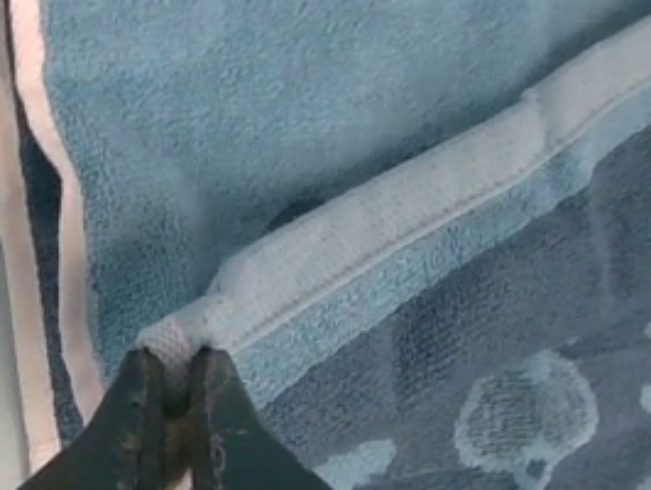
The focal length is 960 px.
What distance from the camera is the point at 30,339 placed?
17.6 centimetres

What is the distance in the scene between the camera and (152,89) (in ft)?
0.563

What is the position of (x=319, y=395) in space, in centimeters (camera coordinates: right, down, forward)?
(-0.2, 2.9, 18.7)

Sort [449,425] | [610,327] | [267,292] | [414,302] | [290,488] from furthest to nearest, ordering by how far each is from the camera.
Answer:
[610,327], [449,425], [414,302], [267,292], [290,488]

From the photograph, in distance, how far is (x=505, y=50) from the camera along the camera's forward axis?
220 millimetres

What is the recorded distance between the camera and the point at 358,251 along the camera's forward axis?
0.590 ft

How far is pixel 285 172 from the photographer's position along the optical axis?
0.190 m

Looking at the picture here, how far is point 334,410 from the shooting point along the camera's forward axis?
0.193 meters

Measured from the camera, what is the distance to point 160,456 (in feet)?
0.351

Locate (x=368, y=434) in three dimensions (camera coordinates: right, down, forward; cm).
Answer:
(0.8, 3.9, 20.5)

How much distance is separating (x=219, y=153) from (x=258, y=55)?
2.1 cm

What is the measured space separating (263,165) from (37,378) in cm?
6.0

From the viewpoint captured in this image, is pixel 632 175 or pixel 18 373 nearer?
pixel 18 373

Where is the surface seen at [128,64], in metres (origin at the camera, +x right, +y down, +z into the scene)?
(-0.036, -0.033, 0.169)

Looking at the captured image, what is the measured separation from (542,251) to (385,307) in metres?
0.047

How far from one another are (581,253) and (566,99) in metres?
0.035

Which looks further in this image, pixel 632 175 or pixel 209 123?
pixel 632 175

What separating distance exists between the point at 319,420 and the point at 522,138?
7.4 centimetres

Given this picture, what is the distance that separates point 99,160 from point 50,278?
2.5cm

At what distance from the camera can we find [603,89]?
0.227m

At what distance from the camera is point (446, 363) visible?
8.26 inches

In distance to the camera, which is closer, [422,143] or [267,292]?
[267,292]

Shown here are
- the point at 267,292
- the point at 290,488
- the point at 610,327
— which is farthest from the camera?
the point at 610,327
